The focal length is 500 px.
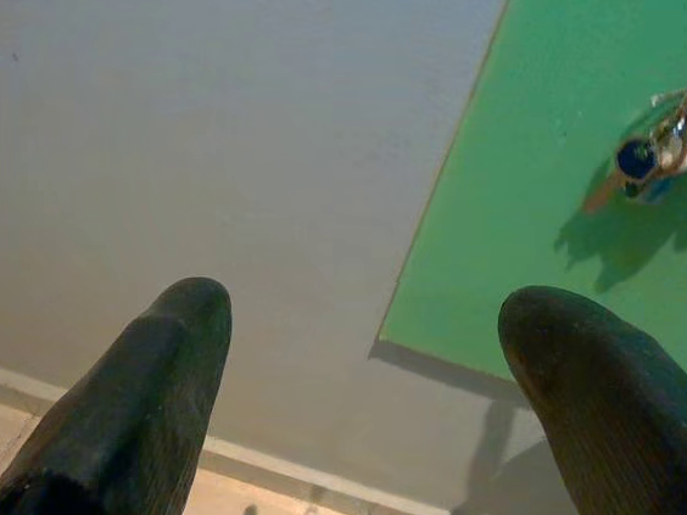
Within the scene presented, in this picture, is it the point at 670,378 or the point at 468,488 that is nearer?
the point at 670,378

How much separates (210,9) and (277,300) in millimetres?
240

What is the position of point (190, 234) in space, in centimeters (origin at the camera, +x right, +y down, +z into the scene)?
(-12.4, -1.9, 40.2)

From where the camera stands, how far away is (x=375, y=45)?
0.26 meters

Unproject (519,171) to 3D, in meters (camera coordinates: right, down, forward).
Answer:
(0.099, -0.049, 0.282)

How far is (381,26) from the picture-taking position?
251mm

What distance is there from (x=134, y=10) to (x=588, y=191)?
27.3cm

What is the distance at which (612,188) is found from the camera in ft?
0.90

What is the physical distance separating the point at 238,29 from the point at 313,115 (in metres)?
0.06

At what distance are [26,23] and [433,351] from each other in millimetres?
366

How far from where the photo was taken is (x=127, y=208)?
15.71 inches

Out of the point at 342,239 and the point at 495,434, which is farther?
the point at 495,434

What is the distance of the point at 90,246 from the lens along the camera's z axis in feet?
1.48

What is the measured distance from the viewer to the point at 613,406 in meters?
0.07

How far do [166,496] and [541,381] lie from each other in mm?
64

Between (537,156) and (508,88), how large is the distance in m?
0.04

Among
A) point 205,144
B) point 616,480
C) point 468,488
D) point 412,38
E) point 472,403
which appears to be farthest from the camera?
point 468,488

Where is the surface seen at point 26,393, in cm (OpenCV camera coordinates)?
(-49.6, 21.3, 76.2)

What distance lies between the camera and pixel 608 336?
75 millimetres

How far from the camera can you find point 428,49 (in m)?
0.25

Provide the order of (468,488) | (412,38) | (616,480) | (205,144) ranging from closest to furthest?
(616,480), (412,38), (205,144), (468,488)

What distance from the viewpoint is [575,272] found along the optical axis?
32.2 centimetres
